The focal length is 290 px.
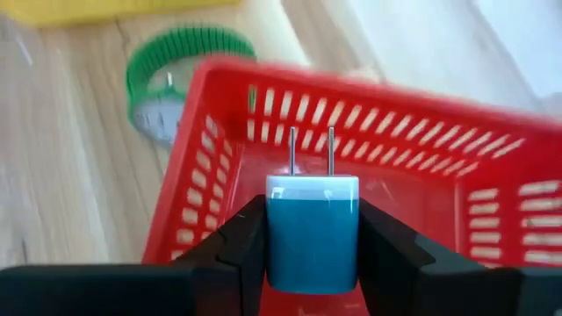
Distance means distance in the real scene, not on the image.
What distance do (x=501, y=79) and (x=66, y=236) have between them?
0.865 ft

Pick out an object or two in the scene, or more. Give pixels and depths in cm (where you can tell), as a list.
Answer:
- red mesh basket (351, 88)
- green ring (176, 56)
- prongs (331, 153)
- blue wall charger (312, 229): 8.1 cm

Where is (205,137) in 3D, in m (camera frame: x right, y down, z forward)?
(-0.029, -0.008, 0.109)

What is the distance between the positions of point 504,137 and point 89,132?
19.5 centimetres

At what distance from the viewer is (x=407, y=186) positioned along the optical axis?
0.151m

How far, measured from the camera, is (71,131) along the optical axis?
0.147 metres

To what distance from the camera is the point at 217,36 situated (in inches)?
6.17

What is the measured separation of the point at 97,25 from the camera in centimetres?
16.5

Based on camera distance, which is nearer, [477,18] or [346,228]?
[346,228]

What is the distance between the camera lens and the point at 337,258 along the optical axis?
8.1cm

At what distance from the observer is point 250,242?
0.230ft

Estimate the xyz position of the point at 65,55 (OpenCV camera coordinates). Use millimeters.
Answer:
(-121, -58, 158)

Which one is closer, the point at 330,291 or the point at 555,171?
the point at 330,291

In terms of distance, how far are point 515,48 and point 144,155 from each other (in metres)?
0.243

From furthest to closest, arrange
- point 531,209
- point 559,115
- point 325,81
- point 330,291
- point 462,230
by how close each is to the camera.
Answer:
point 559,115 > point 462,230 > point 531,209 > point 325,81 > point 330,291

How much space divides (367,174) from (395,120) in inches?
1.64

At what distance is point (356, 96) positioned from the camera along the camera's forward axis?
10.6cm

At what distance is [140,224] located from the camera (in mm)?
138
